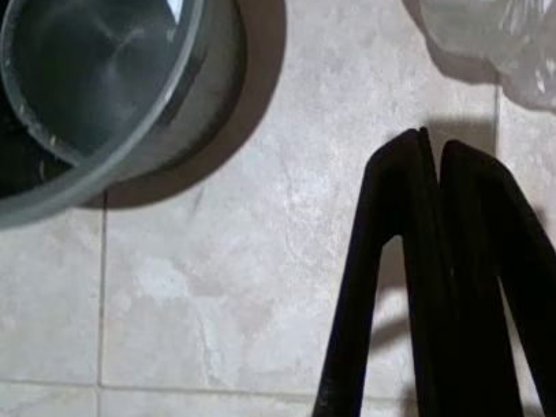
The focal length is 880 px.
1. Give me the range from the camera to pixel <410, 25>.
680mm, roughly.
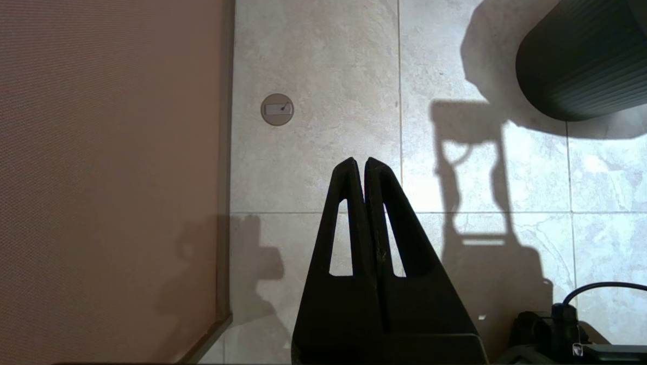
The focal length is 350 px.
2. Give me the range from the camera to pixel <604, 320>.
609mm, roughly.
